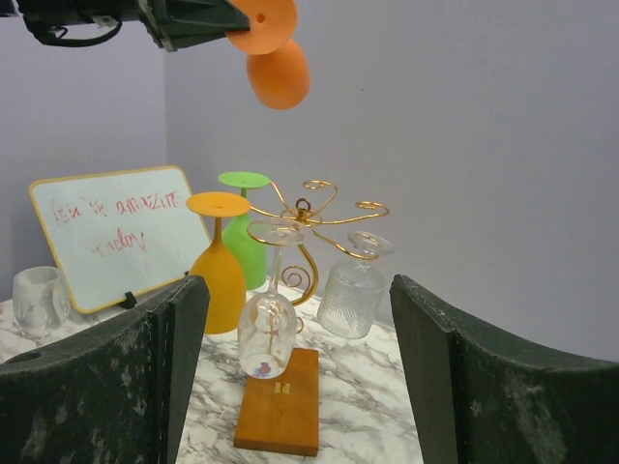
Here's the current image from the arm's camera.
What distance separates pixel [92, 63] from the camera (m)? 0.833
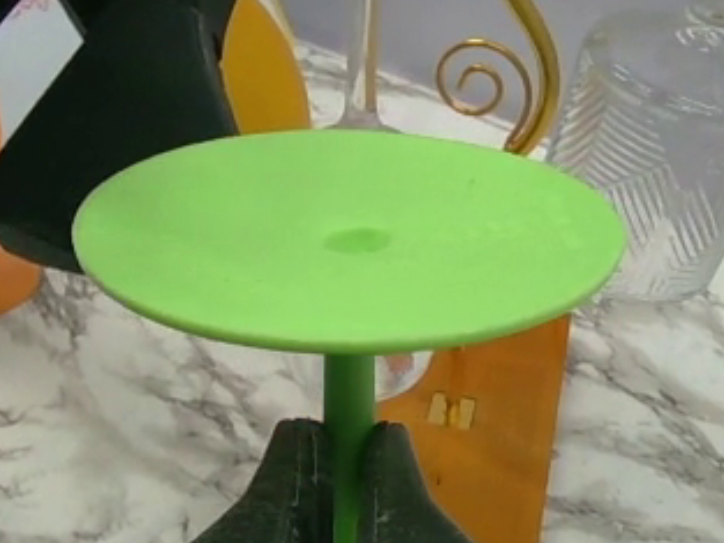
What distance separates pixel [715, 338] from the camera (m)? 0.604
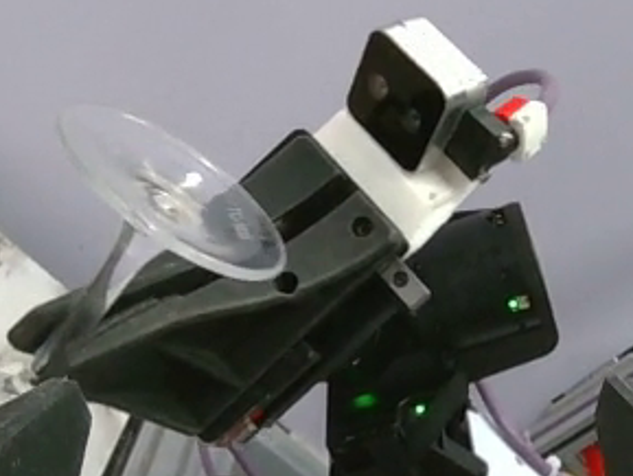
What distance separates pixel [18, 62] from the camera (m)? 0.692
